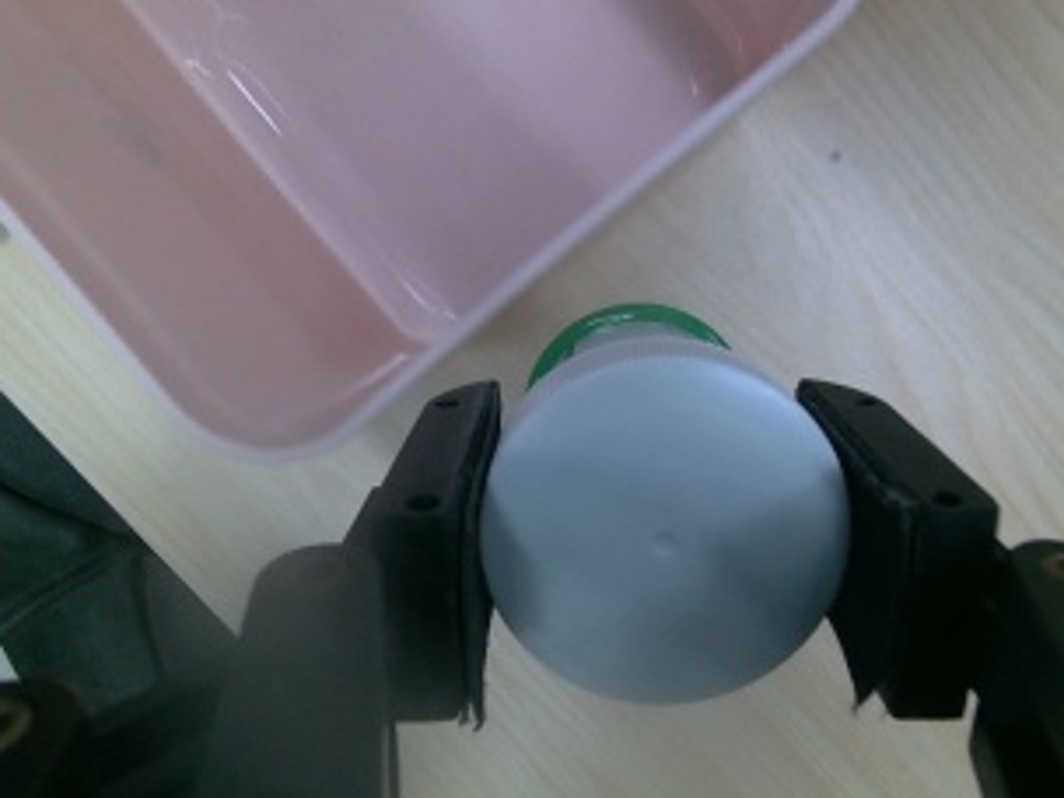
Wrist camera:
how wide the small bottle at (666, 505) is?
0.040 metres
